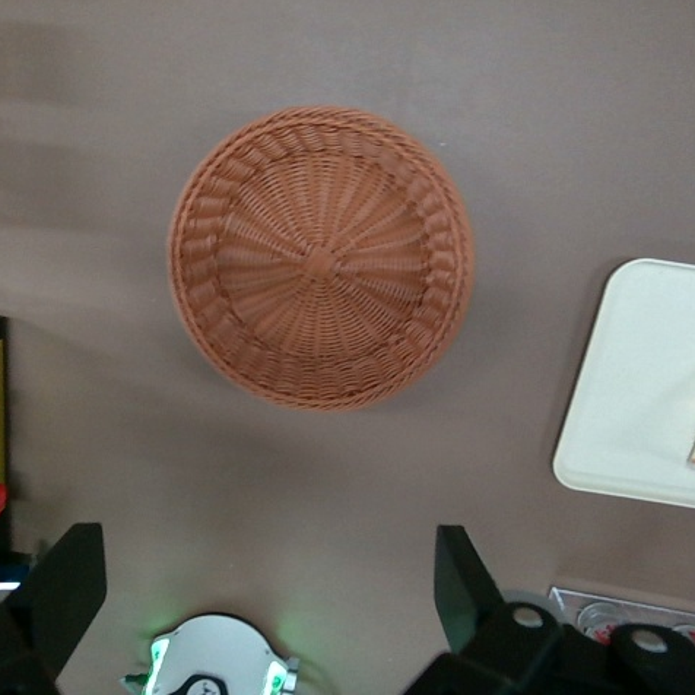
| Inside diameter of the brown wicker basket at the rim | 27.4 cm |
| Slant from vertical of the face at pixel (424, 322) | 34° |
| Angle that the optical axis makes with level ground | 72° |
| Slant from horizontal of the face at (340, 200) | 2° |
